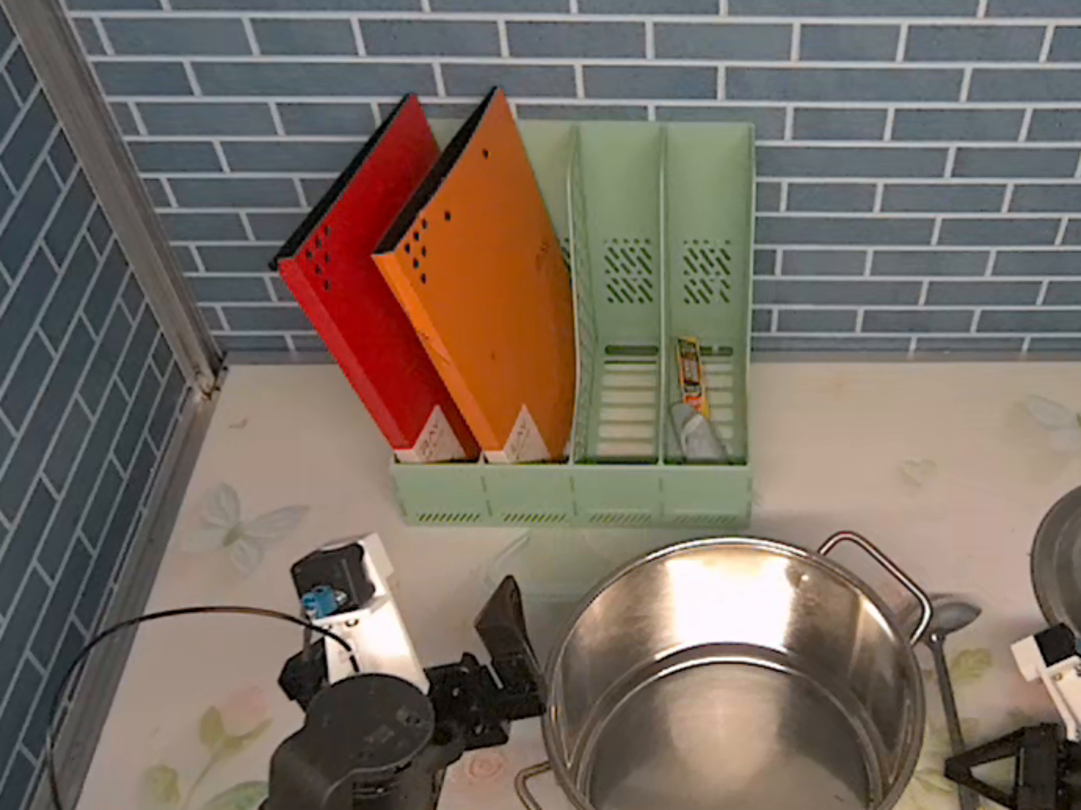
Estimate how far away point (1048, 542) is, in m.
1.083
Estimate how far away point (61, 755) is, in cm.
99.2
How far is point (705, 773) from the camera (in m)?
0.942
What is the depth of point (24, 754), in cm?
95.2
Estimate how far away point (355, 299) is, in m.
0.899
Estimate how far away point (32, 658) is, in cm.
96.3
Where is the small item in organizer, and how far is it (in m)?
(700, 434), 1.147 m
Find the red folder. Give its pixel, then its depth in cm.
(331, 256), 90.6 cm
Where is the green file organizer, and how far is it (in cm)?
(662, 228), 112.5 cm
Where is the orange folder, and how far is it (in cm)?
(479, 266), 90.9 cm
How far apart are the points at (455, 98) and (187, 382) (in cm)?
47.3
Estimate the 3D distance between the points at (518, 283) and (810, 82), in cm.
31.9
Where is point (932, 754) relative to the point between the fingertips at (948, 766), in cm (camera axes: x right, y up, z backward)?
-0.7, 0.2, -2.9
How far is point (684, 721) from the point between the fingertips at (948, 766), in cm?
21.4
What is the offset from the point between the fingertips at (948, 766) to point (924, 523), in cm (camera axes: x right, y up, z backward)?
1.6, 18.2, -18.7
